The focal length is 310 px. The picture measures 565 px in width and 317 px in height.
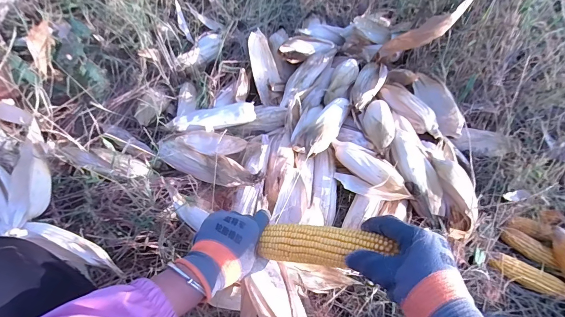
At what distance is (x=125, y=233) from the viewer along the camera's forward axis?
25.69 inches

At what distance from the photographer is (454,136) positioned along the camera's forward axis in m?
0.799

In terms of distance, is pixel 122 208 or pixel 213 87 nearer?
pixel 122 208

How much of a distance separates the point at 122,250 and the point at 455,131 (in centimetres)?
83.5

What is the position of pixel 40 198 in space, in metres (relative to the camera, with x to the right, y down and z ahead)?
(-0.406, 0.068, 0.519)

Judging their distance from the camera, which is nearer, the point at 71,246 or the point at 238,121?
the point at 71,246

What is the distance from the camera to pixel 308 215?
0.666 m

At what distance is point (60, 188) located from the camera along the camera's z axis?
75.2 cm

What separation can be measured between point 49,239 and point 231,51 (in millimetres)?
722

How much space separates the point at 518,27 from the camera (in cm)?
78.8

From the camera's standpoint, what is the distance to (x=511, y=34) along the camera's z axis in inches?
31.24

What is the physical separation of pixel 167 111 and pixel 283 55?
1.209 ft

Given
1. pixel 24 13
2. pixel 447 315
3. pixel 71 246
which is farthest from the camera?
pixel 24 13

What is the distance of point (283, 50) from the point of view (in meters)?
0.884

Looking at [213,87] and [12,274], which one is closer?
[12,274]

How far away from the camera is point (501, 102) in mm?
810

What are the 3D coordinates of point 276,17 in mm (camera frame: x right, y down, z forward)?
(-21, -494, 1085)

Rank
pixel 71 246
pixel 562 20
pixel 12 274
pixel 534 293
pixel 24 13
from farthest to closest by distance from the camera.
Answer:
pixel 24 13 → pixel 562 20 → pixel 534 293 → pixel 71 246 → pixel 12 274

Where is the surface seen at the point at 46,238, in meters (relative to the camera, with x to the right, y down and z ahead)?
(-0.380, 0.129, 0.499)

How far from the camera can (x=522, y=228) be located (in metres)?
0.759

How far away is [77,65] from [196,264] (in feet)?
2.655

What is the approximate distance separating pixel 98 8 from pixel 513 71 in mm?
1218

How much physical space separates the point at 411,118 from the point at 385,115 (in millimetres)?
78
